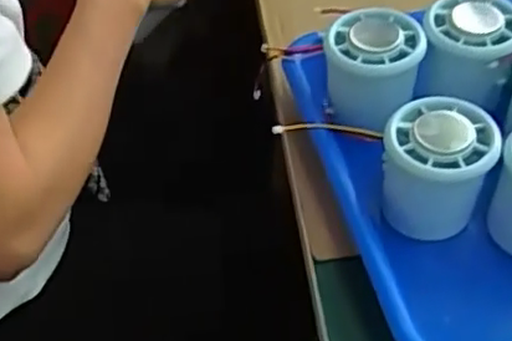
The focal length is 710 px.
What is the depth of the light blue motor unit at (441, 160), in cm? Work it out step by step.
Endpoints: (441, 96), (441, 241)
Physical span: about 7.7 cm
Span in pixels = 241 - 96 = 145 px
Distance = focal length * physical span / span in pixels = 710 * 7.7 / 145 = 37.7 cm
